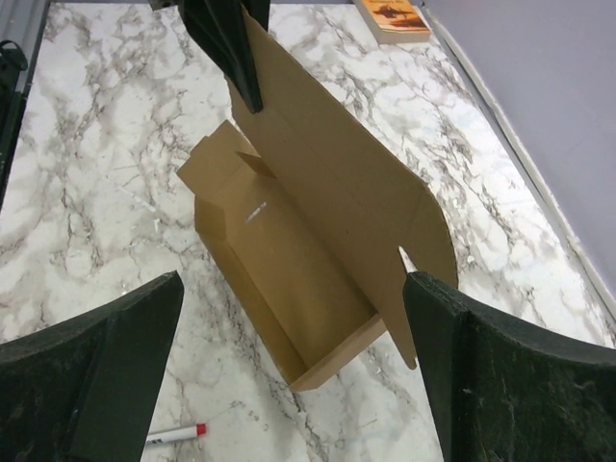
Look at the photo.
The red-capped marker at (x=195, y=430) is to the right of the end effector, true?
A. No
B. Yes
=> A.
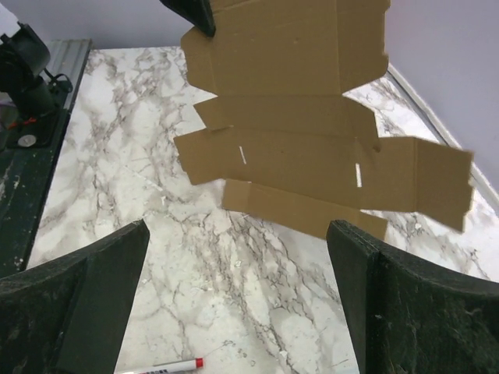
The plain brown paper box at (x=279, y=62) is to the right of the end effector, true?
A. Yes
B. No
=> A.
